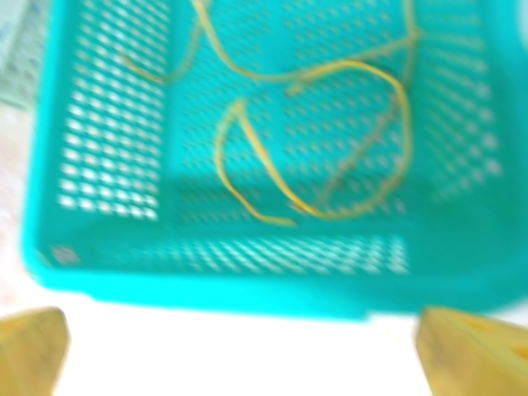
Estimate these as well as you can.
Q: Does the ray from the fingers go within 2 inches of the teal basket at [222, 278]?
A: yep
